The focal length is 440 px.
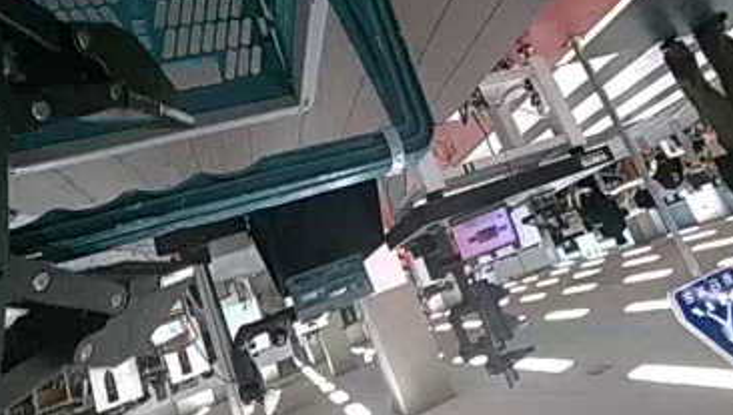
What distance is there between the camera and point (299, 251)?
8.229 feet

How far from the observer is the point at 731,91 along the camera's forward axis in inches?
121.36

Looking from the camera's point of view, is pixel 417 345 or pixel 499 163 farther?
pixel 417 345

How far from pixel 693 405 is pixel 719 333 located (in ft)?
5.763

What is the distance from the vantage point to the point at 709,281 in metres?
2.228

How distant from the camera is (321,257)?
8.278 ft

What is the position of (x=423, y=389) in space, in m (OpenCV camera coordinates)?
(0.801, 2.563, 6.101)

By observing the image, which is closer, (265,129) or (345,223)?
(265,129)

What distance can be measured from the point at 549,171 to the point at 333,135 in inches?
66.60

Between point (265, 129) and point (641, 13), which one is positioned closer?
point (265, 129)

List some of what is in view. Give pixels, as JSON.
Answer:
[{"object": "handle", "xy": [247, 193]}]

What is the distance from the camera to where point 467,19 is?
0.565 m

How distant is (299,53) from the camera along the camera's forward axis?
0.279 meters

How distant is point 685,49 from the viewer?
3.146 m

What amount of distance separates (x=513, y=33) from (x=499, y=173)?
1.639 m

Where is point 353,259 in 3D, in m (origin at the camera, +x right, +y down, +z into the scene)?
(-0.075, 0.304, 2.549)

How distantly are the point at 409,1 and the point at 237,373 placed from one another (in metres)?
2.524

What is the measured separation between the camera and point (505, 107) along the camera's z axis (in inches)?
104.38
